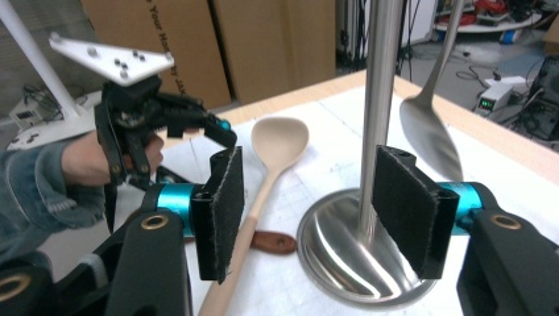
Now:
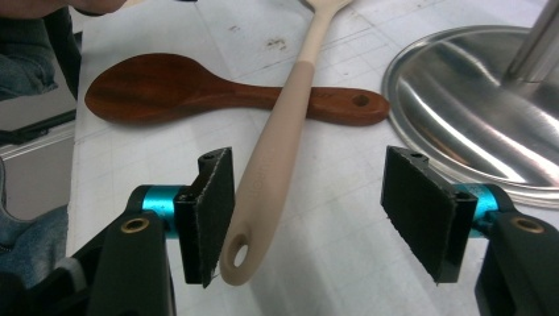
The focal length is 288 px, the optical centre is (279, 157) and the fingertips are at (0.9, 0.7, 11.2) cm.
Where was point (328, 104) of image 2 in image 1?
[263, 242]
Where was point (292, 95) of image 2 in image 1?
[243, 234]
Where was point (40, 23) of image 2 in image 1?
[101, 187]
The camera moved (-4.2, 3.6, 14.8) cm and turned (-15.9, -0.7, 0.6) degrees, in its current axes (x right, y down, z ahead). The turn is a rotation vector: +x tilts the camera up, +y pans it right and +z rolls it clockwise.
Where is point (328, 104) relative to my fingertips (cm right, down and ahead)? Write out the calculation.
Same point in image 1: (263, 242)
Lens distortion: small
Corrected for the turn = (263, 242) rotated by (15.9, 0.7, -0.6) degrees = (268, 160)
Disparity in x = 268 - 328 = -60 px
Pixels from centre = 268 - 279 = -11 px
Depth = (focal length · move right - pixels from centre · move ahead) / disparity = (288 · (-4.2) - (-11) · 14.8) / (-60) = (-1209.6 - (-162.8)) / (-60) = -1046.8 / (-60) = 17.4 cm
Right of the camera = (x - centre x) · depth / focal length = (328 - 279) · 17.4 / 288 = 3.0 cm
Down from the camera = (y - centre y) · depth / focal length = (104 - 157) · 17.4 / 288 = -3.2 cm
From the fingertips = (right, down, depth) - fingertips = (3.0, -3.2, 17.4) - (0.9, 0.7, 11.2) = (2.1, -3.9, 6.2) cm
Between the fingers? no
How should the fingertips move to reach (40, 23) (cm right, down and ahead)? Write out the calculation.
Same point in image 1: (101, 187)
Lens distortion: small
Corrected for the turn = (101, 187) rotated by (15.9, 0.7, -0.6) degrees = (104, 108)
Disparity in y = 108 - 23 = 85 px
Pixels from centre = 108 - 157 = -49 px
Depth = (focal length · move down - pixels from centre · move ahead) / disparity = (288 · 3.6 - (-49) · 14.8) / 85 = (1036.8 - (-725.2)) / 85 = 1762 / 85 = 20.7 cm
Right of the camera ≈ -17.4 cm
Down from the camera ≈ -9.8 cm
From the fingertips = (right, down, depth) - fingertips = (-17.4, -9.8, 20.7) - (0.9, 0.7, 11.2) = (-18.3, -10.5, 9.5) cm
Between the fingers? no
